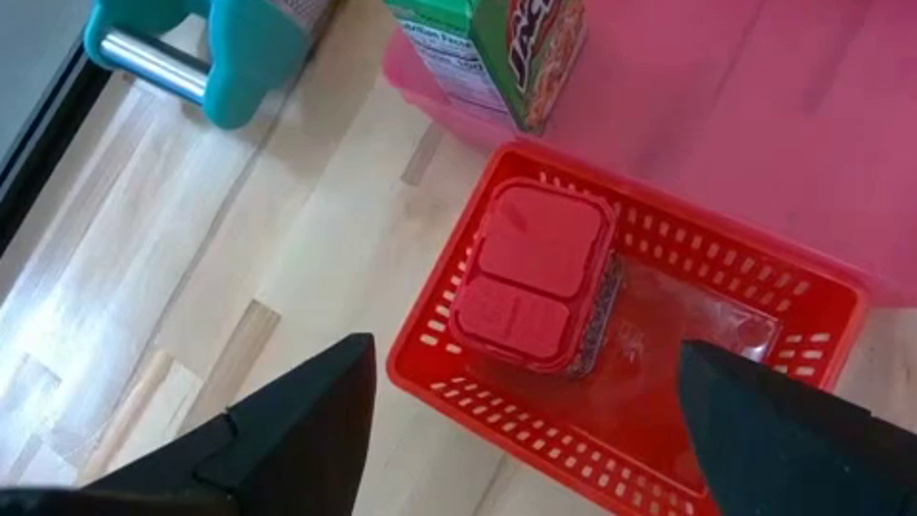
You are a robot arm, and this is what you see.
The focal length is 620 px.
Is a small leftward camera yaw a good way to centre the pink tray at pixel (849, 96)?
no
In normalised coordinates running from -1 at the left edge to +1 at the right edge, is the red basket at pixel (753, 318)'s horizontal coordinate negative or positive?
positive
